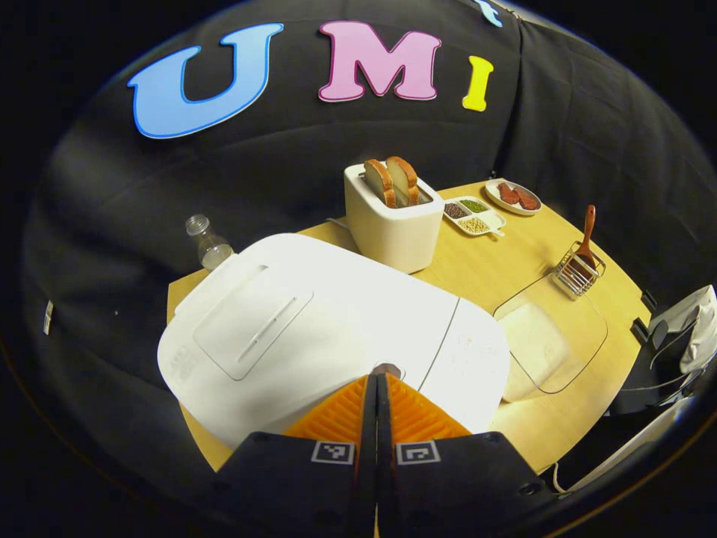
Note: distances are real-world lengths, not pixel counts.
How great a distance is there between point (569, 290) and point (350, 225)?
517 mm

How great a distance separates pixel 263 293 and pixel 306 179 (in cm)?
42.7

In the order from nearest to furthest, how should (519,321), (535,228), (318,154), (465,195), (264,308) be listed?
1. (264,308)
2. (519,321)
3. (318,154)
4. (535,228)
5. (465,195)

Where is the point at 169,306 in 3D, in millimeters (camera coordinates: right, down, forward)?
(-442, 96, 425)

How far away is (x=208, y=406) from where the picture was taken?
0.395 ft

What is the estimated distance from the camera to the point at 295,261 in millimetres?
224

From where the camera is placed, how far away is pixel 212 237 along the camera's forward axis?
32.9cm

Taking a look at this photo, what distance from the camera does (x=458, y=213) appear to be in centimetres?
57.0

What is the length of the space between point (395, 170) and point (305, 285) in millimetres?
267

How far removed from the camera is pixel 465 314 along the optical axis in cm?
18.0

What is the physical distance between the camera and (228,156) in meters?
0.383

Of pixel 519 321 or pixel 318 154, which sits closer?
pixel 519 321

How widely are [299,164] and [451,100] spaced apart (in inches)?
20.56

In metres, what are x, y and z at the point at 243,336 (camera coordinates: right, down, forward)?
(-0.091, 0.059, 0.166)

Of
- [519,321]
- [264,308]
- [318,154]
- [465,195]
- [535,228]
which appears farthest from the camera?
[465,195]

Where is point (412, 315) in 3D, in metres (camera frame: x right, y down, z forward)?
(0.042, 0.041, 0.179)

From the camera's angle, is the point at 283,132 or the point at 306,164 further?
the point at 306,164

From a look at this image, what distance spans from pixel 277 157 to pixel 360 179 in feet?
0.690

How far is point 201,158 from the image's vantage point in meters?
0.350

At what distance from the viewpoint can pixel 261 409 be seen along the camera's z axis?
0.408 feet

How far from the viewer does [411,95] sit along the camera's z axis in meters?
0.462

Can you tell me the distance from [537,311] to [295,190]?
612mm

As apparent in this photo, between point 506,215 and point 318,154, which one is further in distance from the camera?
point 506,215
